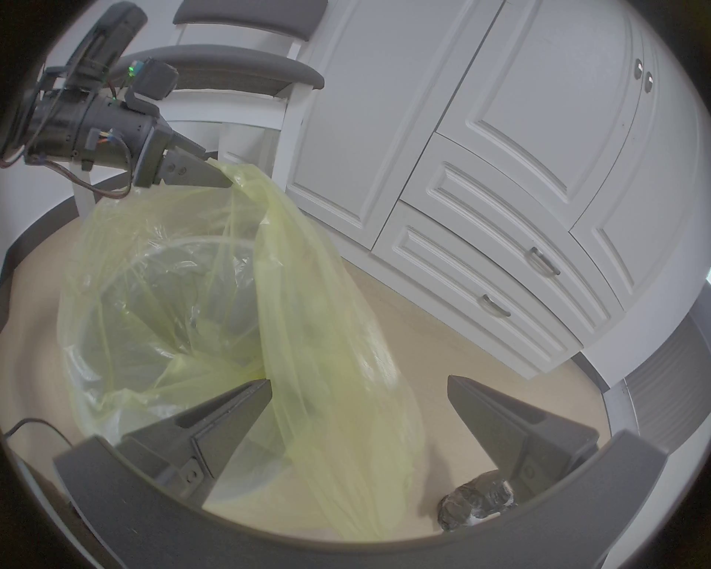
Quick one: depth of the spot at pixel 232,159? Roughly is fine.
61 cm.
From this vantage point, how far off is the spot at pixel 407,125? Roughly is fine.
35 cm.
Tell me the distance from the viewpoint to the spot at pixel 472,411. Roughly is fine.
7 cm.
